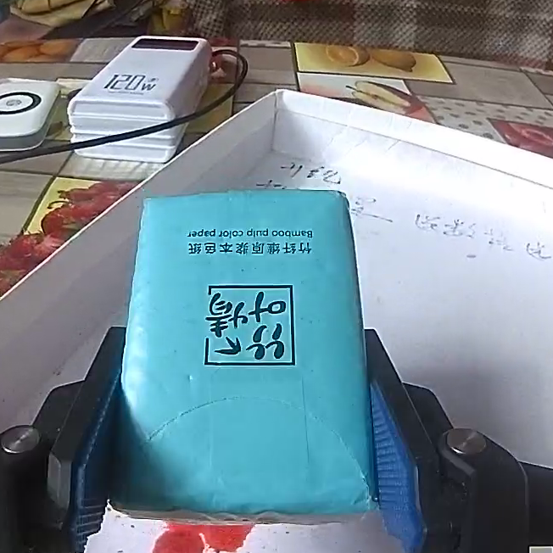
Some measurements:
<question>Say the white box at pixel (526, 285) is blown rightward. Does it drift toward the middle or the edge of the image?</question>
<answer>the edge</answer>
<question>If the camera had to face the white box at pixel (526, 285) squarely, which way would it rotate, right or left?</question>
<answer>right</answer>
